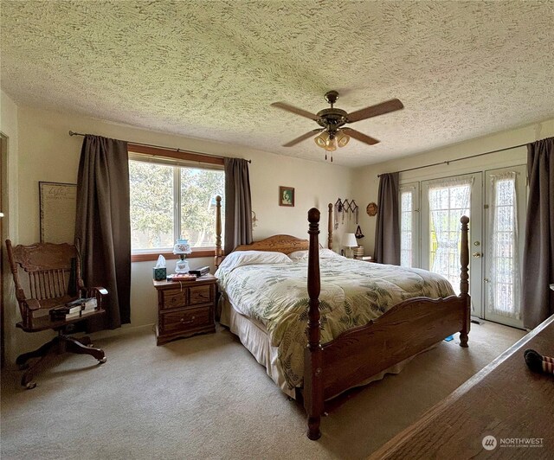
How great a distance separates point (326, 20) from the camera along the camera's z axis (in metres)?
1.49

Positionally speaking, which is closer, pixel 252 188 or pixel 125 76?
pixel 125 76

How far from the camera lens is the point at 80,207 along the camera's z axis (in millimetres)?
2721

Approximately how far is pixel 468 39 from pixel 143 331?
4.12 m

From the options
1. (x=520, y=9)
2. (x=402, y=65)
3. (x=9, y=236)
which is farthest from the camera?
(x=9, y=236)

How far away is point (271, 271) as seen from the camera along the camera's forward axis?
2801mm

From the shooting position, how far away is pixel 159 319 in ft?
9.04

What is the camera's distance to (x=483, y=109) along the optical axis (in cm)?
260

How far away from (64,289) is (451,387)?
12.2 ft

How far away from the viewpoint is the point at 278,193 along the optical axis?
4.30m

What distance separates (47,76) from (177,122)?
3.84 feet

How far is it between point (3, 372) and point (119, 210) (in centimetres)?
177

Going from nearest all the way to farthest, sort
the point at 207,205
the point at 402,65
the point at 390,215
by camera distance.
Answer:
the point at 402,65 < the point at 207,205 < the point at 390,215

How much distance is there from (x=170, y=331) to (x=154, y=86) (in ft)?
8.14

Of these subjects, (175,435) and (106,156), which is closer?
(175,435)

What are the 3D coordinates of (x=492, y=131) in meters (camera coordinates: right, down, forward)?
(2.79, -1.27, 3.25)

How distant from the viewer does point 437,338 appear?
2.43 m

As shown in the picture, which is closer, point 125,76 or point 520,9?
point 520,9

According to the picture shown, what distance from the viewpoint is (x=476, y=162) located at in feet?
11.6

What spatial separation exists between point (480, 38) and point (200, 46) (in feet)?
6.03

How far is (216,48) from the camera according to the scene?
5.71ft

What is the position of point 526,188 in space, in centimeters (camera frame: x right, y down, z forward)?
(309, -52, 310)

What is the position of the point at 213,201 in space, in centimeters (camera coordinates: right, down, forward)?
(-95, -42, 374)
